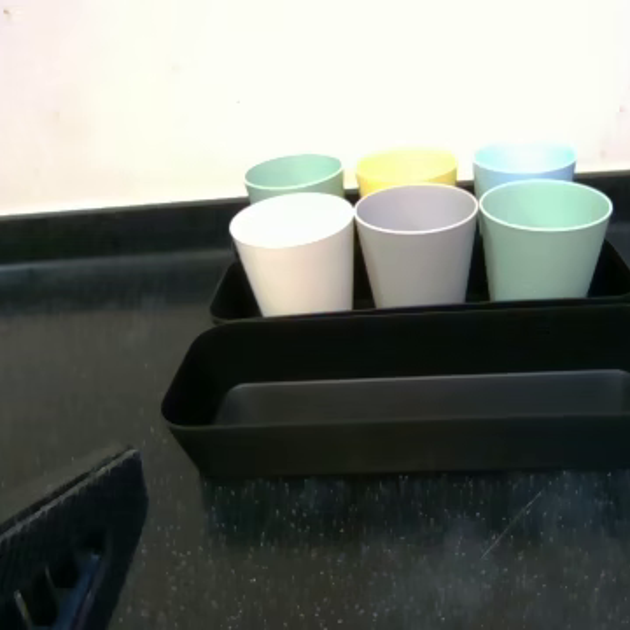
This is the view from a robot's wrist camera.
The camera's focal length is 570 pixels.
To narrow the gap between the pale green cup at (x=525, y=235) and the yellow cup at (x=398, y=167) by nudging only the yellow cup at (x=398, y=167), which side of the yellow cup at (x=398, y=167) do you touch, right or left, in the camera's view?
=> left
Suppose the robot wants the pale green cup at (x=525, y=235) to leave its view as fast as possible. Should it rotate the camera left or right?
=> left
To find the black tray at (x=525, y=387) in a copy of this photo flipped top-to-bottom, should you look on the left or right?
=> right
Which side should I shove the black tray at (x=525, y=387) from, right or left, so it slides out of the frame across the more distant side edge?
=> right
